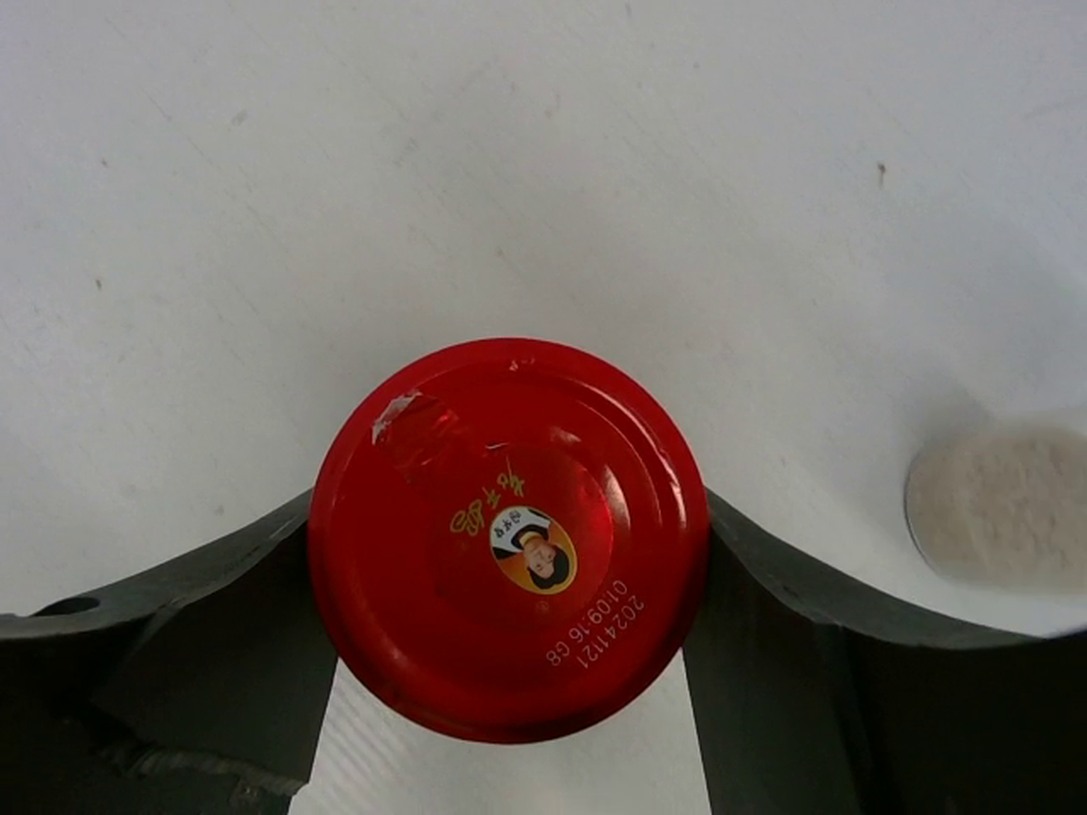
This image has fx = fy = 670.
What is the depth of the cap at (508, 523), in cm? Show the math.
Physical size ≈ 6.3 cm
Edge pixels: (508, 340), (508, 741)
Size in the image = 741 − 340 = 401 px
Depth = focal length × physical size / size in the image = 670 × 6.3 / 401 = 10.5 cm
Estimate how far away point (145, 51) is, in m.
0.255
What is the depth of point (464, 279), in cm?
25.2
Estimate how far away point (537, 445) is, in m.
0.105
